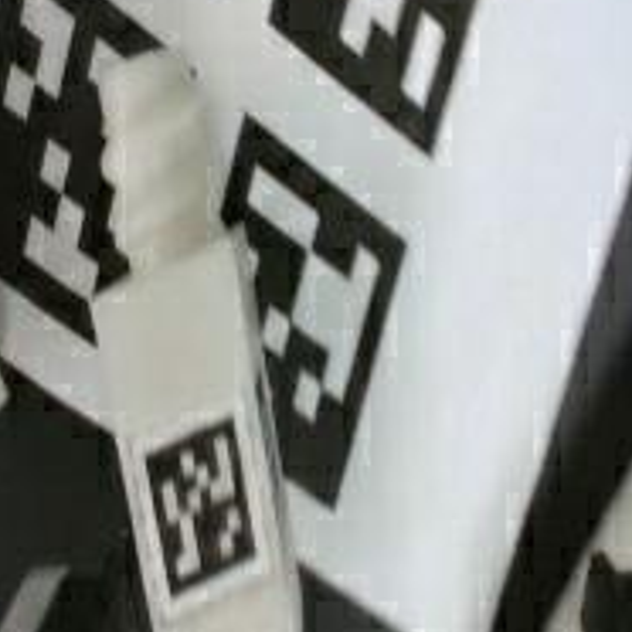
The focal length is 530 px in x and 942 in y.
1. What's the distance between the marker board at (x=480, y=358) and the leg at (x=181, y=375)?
8 centimetres
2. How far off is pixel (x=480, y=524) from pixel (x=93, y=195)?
12 centimetres
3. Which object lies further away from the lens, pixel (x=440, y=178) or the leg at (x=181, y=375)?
pixel (x=440, y=178)
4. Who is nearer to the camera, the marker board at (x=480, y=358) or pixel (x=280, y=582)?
pixel (x=280, y=582)
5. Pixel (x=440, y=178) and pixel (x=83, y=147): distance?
9 centimetres
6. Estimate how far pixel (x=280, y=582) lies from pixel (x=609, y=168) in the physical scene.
11 centimetres
